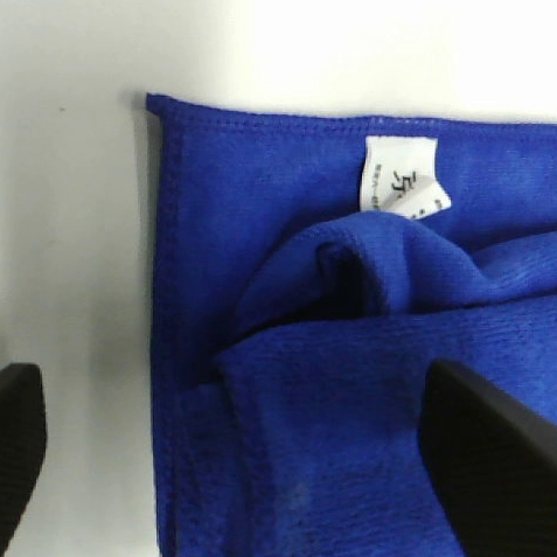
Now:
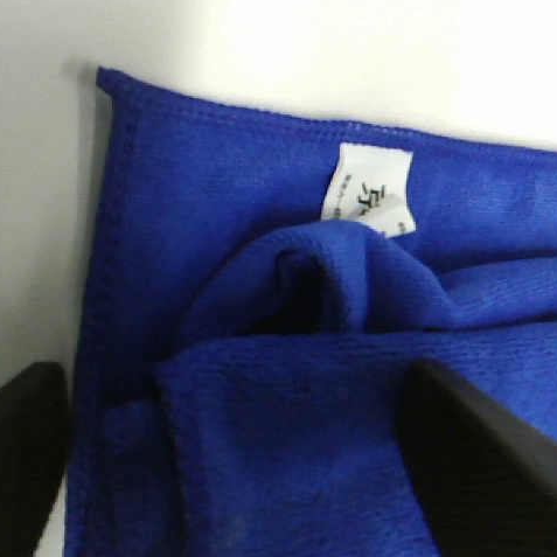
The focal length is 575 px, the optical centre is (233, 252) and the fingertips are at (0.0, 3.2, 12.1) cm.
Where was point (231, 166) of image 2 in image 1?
[268, 166]
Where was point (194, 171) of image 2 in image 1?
[235, 173]
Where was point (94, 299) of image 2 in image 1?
[160, 290]
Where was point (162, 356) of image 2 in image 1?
[222, 340]
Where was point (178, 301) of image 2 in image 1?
[231, 287]
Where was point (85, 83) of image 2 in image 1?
[137, 108]
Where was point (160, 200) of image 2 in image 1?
[209, 201]
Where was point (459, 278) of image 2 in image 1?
[494, 253]
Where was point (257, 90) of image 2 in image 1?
[283, 98]
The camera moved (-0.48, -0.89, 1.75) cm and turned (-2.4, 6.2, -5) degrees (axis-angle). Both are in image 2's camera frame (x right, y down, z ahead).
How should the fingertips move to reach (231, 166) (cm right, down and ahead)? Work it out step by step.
Same point in image 1: (268, 166)
Lens distortion: small
Without the rotation = (268, 166) rotated by (2.4, -6.2, 5) degrees = (214, 142)
Disparity in y = 142 - 166 = -24 px
Pixels from centre = 142 - 252 = -110 px
Depth = (focal length * move down - pixels from centre * move ahead) / disparity = (575 * (-0.89) - (-110) * 1.75) / (-24) = (-511.75 - (-192.5)) / (-24) = -319.25 / (-24) = 13.3 cm
Right of the camera = (x - centre x) * depth / focal length = (231 - 233) * 13.3 / 575 = 0.0 cm
Down from the camera = (y - centre y) * depth / focal length = (166 - 252) * 13.3 / 575 = -2.0 cm
Offset = (right, down, depth) - fingertips = (0.0, -2.0, 13.3) - (0.0, 3.2, 12.1) = (0.0, -5.2, 1.2) cm
Would closing now pinch that exact spot? no
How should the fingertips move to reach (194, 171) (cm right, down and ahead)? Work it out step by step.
Same point in image 1: (235, 173)
Lens distortion: small
Without the rotation = (235, 173) rotated by (2.4, -6.2, 5) degrees = (180, 146)
Disparity in y = 146 - 171 = -25 px
Pixels from centre = 146 - 252 = -106 px
Depth = (focal length * move down - pixels from centre * move ahead) / disparity = (575 * (-0.89) - (-106) * 1.75) / (-25) = (-511.75 - (-185.5)) / (-25) = -326.25 / (-25) = 13.1 cm
Right of the camera = (x - centre x) * depth / focal length = (194 - 233) * 13.1 / 575 = -0.9 cm
Down from the camera = (y - centre y) * depth / focal length = (171 - 252) * 13.1 / 575 = -1.8 cm
Offset = (right, down, depth) - fingertips = (-0.9, -1.8, 13.1) - (0.0, 3.2, 12.1) = (-0.9, -5.0, 1.0) cm
Would closing now pinch that exact spot? no
